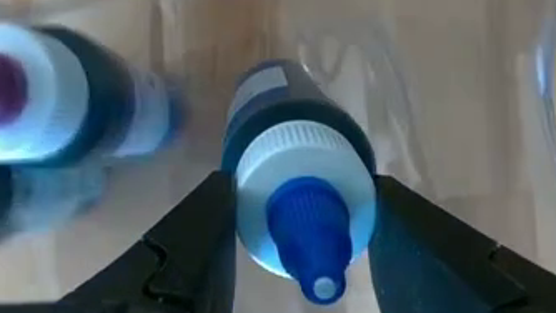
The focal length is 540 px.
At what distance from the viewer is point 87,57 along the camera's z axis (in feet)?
0.374

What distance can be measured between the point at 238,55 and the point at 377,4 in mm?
55

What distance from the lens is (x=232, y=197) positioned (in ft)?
0.310

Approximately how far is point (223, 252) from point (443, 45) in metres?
0.146

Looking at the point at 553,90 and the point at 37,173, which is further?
the point at 553,90

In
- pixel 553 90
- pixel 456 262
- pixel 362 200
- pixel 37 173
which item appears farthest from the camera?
pixel 553 90

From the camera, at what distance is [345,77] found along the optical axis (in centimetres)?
19.8

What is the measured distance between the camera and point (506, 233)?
19.8cm

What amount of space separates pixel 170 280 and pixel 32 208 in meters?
0.089

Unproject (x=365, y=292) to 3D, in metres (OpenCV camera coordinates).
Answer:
(0.031, 0.049, 0.201)

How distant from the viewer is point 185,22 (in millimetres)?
200

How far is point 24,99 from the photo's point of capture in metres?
0.098

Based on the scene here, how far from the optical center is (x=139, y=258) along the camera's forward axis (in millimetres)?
70

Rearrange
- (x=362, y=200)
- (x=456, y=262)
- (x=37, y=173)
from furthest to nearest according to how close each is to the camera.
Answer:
1. (x=37, y=173)
2. (x=362, y=200)
3. (x=456, y=262)

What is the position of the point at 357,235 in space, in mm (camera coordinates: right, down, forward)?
(14, 14, 101)

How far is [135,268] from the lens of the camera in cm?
6.7

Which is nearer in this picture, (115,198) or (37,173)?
(37,173)

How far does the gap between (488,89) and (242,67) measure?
0.091 metres

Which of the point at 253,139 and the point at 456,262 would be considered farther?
the point at 253,139

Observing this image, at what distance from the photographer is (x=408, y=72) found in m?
0.197

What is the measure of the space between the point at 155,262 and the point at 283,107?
2.10 inches

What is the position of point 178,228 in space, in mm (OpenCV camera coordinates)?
(-14, 10, 79)

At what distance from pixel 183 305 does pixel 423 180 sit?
15.2 cm
